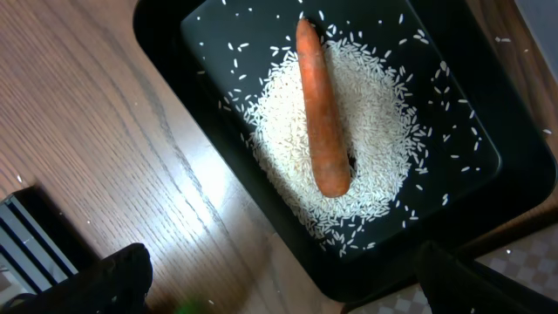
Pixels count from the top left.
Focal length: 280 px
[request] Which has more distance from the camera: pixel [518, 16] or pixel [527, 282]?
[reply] pixel [527, 282]
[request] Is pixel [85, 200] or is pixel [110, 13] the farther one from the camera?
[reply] pixel [85, 200]
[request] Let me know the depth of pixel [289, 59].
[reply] about 223 mm
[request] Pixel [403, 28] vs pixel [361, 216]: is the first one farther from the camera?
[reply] no
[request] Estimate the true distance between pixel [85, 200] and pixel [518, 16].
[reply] about 393 mm
